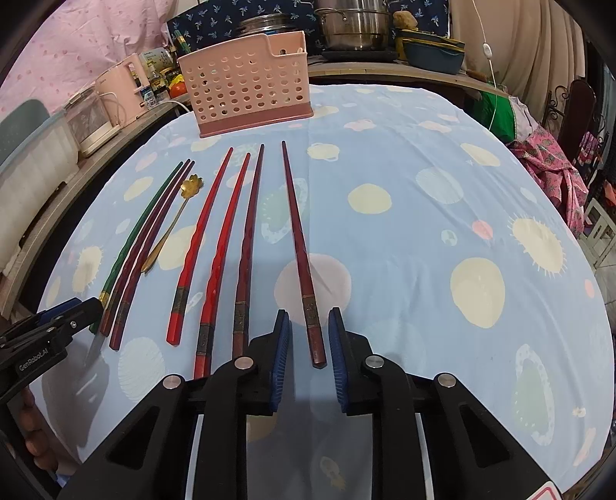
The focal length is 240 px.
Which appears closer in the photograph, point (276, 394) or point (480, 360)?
point (276, 394)

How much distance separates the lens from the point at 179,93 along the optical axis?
0.66m

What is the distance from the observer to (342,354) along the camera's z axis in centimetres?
8.3

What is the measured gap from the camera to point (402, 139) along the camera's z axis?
9.26 inches

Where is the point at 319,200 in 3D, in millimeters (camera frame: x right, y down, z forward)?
(8, -46, 185)

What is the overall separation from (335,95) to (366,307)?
16.65 inches

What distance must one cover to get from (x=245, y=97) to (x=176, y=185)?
167 mm

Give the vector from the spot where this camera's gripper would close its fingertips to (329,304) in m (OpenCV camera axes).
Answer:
(0.010, -0.011, 0.003)

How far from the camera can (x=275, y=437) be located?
0.09 metres

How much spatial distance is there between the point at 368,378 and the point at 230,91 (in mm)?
370

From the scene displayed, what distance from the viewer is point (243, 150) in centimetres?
25.7

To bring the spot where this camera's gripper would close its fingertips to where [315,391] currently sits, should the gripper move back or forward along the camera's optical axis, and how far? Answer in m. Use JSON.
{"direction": "back", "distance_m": 0.025}

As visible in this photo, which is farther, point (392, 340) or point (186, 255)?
point (186, 255)

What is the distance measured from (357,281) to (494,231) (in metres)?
0.12

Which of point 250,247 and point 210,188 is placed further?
point 210,188

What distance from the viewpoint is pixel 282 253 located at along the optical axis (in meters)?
0.16

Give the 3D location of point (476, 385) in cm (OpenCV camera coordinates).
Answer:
(8.8, 6.7, 8.9)

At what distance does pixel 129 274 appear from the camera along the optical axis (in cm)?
16.6

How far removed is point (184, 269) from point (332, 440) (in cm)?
14.6

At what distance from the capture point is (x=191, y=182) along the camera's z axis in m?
0.22

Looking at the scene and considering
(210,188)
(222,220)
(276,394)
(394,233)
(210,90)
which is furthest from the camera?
(210,90)

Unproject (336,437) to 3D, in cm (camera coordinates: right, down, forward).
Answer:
(1.3, 8.4, 8.8)

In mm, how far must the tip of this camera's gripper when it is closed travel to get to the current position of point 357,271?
42

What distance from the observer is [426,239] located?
15.0 centimetres

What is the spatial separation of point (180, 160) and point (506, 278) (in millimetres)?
381

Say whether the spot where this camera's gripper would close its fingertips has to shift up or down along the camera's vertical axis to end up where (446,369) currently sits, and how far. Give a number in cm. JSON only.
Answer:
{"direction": "down", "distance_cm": 2.1}

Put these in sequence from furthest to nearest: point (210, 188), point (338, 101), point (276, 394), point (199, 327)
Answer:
point (338, 101) → point (210, 188) → point (199, 327) → point (276, 394)
